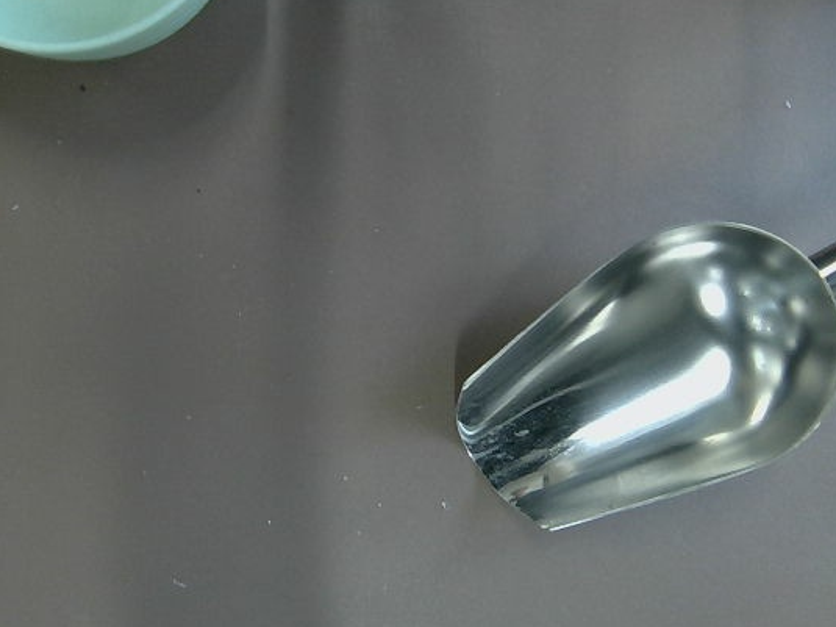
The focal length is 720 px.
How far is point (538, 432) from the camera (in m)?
0.292
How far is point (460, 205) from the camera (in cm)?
30.7
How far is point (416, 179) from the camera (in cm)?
30.6
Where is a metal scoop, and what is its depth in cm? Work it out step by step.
Position in the image: (661, 372)
Edges: (648, 238), (728, 477)
Size in pixels = sqrt((728 - 648)^2 + (477 - 238)^2) = 252 px
True size ≈ 9.7 cm
Depth = focal length * true size / size in pixels = 720 * 9.7 / 252 = 27.7 cm
